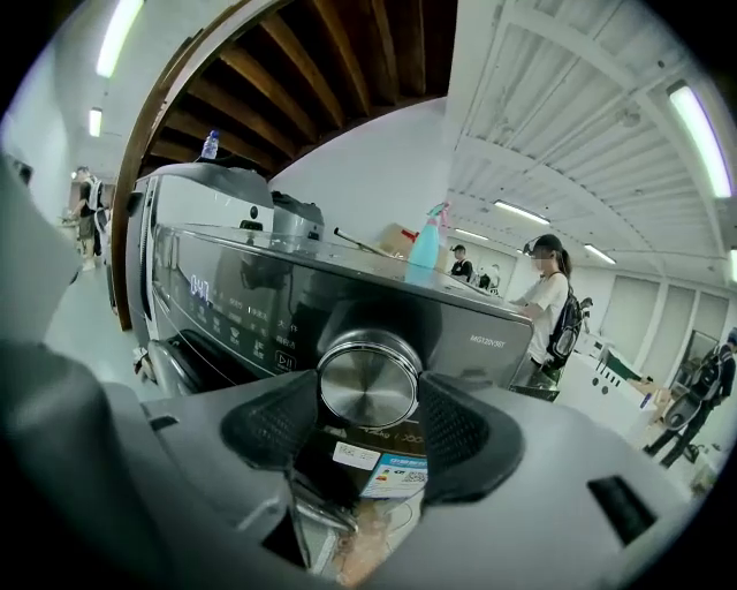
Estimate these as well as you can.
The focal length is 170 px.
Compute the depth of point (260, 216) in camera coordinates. 66.1 centimeters
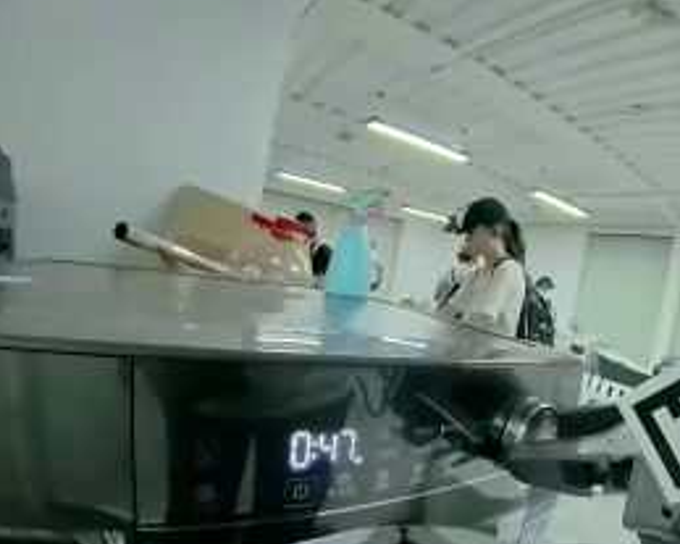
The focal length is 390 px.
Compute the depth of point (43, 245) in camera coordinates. 133.2 centimeters
